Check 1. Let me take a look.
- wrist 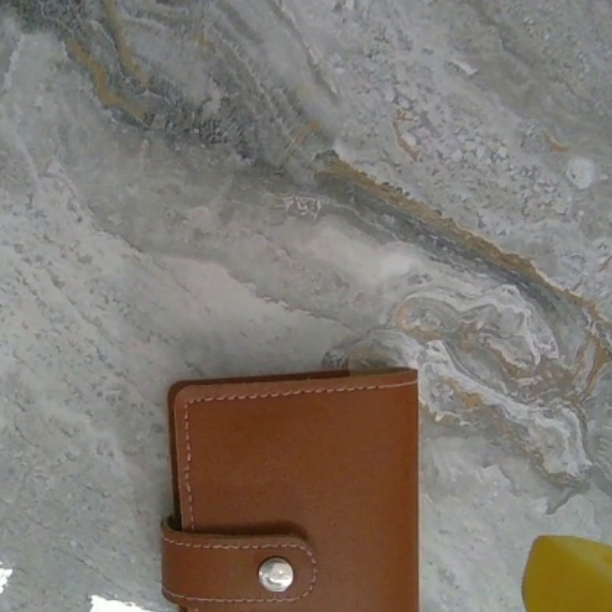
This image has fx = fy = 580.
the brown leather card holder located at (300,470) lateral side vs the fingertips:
Right.
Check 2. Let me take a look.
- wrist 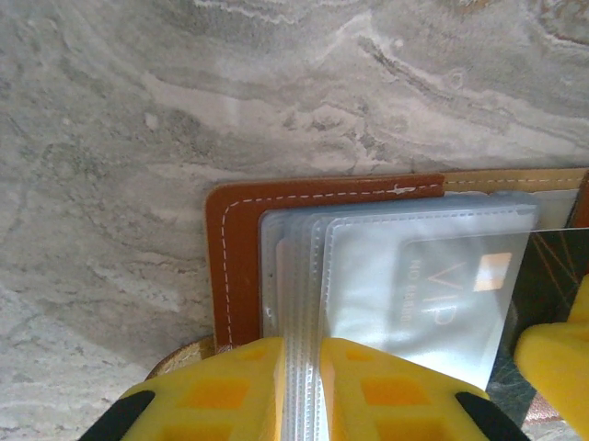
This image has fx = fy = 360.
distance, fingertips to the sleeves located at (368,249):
3.4cm.
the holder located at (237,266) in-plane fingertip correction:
Left by 1.6cm; up by 2.6cm.
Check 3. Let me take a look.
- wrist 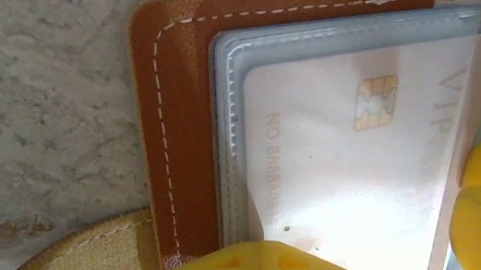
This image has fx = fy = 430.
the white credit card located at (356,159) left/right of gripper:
Right.
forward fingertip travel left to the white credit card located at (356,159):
0.7cm.
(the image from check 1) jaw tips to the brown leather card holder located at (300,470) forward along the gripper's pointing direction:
6.3cm.
